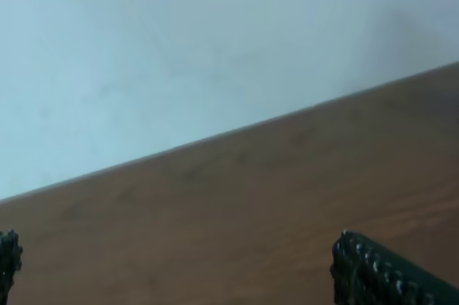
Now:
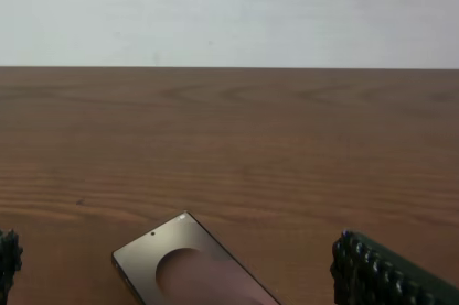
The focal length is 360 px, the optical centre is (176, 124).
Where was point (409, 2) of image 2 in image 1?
[248, 69]
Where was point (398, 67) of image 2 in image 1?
[260, 120]
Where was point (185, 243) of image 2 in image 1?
out of view
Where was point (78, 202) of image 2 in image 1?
out of view
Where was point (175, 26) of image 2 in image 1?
[56, 145]
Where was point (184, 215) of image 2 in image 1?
out of view
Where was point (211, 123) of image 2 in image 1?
[112, 235]
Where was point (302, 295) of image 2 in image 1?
out of view
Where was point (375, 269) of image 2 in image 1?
on the gripper
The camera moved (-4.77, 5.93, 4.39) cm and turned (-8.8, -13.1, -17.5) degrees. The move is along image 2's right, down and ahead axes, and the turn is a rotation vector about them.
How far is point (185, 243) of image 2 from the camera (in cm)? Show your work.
In image 1: out of view, so can't triangulate
Depth ≈ 28.8 cm
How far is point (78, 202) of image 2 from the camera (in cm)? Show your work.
In image 1: out of view, so can't triangulate
Depth ≈ 34.2 cm
